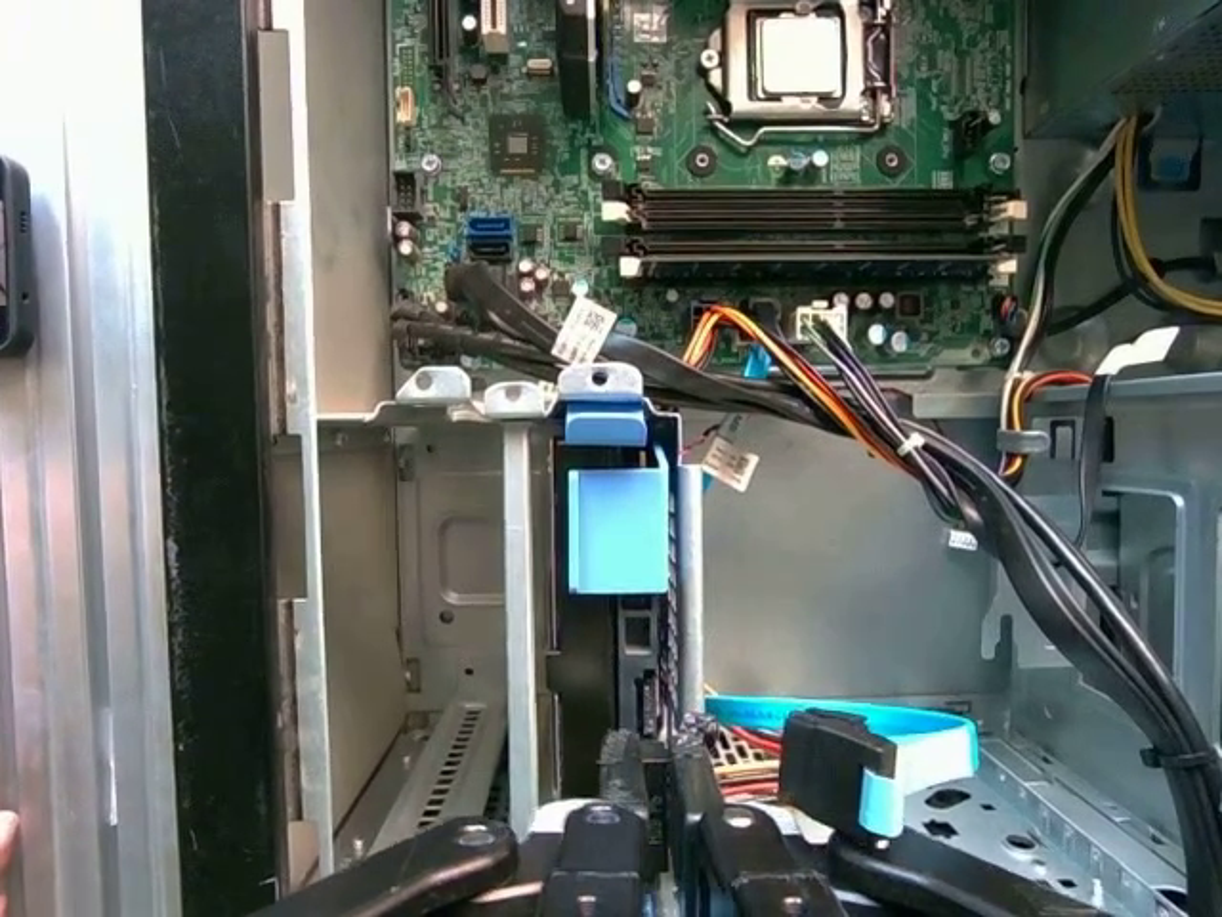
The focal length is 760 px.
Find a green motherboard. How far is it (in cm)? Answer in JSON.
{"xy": [489, 142], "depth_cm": 28.9}
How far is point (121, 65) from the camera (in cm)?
29.9
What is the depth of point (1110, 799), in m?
0.25
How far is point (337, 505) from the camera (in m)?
0.23
